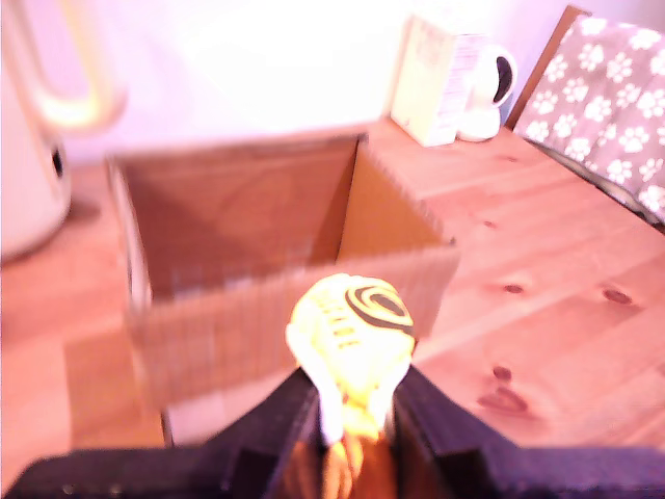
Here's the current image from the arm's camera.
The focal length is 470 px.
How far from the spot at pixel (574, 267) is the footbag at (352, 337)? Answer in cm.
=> The footbag at (352, 337) and the spot at pixel (574, 267) are 47.4 cm apart.
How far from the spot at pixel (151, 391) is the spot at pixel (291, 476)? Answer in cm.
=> The spot at pixel (291, 476) and the spot at pixel (151, 391) are 14.8 cm apart.
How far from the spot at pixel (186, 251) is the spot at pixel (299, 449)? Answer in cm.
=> The spot at pixel (299, 449) and the spot at pixel (186, 251) are 23.1 cm apart.
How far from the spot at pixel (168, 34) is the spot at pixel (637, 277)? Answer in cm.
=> The spot at pixel (637, 277) and the spot at pixel (168, 34) are 55.7 cm apart.
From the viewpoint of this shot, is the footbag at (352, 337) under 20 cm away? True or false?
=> true
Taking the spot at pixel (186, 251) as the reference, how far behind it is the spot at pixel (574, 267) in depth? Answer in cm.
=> The additional distance from the camera to the spot at pixel (574, 267), beyond the spot at pixel (186, 251), is 21.1 cm.
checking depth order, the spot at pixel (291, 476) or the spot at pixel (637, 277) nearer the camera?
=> Between the spot at pixel (291, 476) and the spot at pixel (637, 277), the one closer to the camera is the spot at pixel (291, 476).
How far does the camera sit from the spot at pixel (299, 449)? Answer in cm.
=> In camera coordinates, the spot at pixel (299, 449) has a depth of 8.3 cm.
